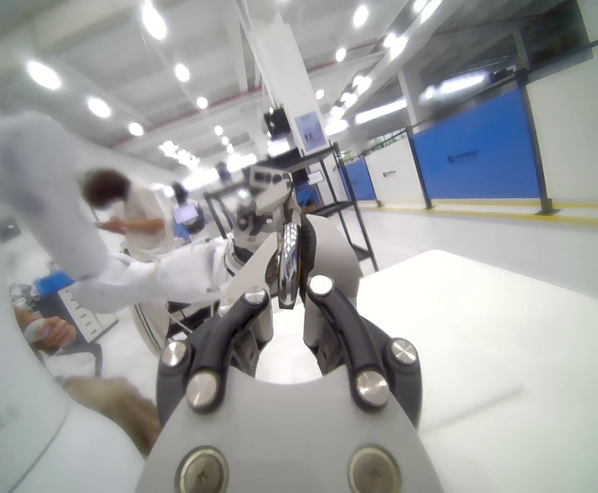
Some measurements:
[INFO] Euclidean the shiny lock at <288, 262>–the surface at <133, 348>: 3.16 m.
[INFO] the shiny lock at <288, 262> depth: 0.12 m.
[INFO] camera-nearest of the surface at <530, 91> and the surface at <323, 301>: The surface at <323, 301>.
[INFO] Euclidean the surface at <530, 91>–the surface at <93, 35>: 5.28 m.
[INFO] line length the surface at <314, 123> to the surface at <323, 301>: 4.04 m.
